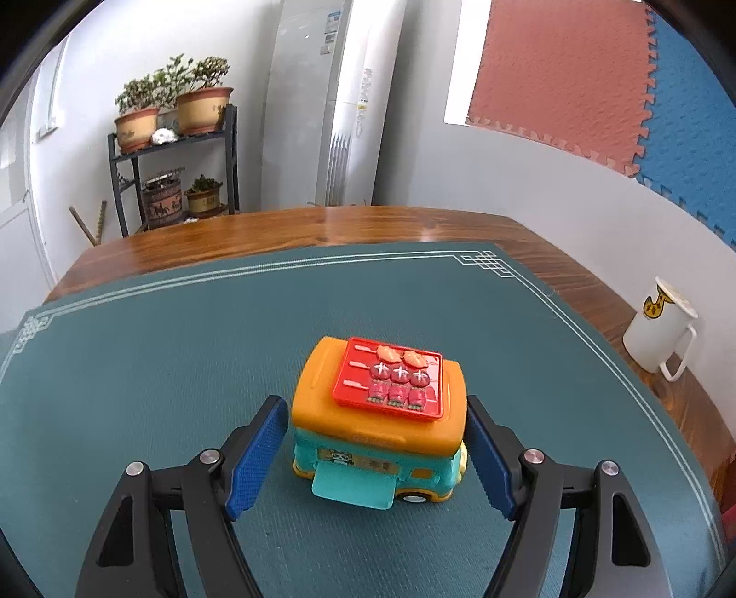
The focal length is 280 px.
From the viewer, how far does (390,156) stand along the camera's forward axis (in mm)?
1172

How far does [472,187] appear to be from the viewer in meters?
0.744

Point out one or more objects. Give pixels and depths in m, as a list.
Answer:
- bench (138, 350): 0.174 m
- toy truck (380, 421): 0.096 m

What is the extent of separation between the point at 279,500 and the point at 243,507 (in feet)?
0.214

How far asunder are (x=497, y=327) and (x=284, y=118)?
45.33 inches

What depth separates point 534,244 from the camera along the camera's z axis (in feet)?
1.615

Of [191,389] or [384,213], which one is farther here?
[384,213]

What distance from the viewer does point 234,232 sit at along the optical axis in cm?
36.0

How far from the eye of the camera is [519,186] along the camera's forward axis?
58.4cm

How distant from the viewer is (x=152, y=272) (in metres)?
0.263

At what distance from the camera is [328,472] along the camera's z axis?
4.32 inches

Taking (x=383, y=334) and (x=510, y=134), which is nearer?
(x=383, y=334)

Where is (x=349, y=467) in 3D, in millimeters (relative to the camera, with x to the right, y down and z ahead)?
(-10, 62, 111)

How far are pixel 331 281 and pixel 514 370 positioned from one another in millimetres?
189

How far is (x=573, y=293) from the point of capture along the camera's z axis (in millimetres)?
345

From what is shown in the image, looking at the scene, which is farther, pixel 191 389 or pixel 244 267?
pixel 244 267

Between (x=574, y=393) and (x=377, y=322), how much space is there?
0.605 feet

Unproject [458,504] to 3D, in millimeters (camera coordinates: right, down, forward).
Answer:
(46, 97, 124)
